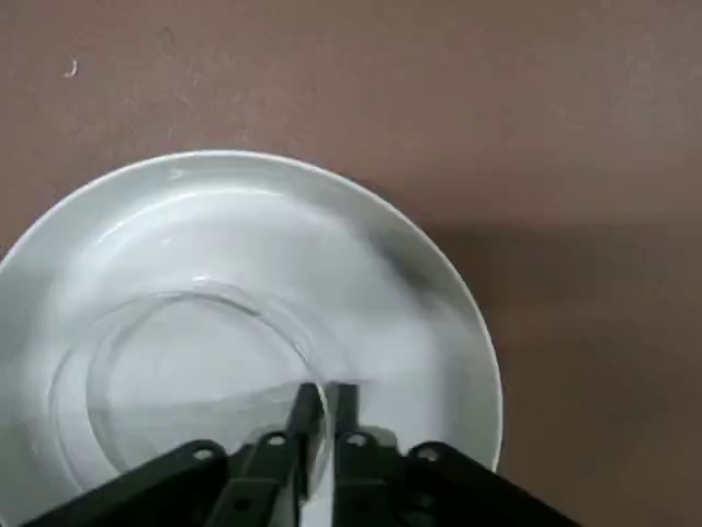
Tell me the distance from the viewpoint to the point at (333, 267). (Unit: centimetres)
Depth: 14.7 cm.
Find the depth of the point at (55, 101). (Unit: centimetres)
About 14.8 cm from the camera.
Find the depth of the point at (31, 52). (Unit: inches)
Depth: 5.7 in.
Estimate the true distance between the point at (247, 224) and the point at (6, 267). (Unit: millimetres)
78 mm or so.
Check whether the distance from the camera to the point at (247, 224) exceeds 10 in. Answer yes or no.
No
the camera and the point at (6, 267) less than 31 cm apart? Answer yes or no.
Yes
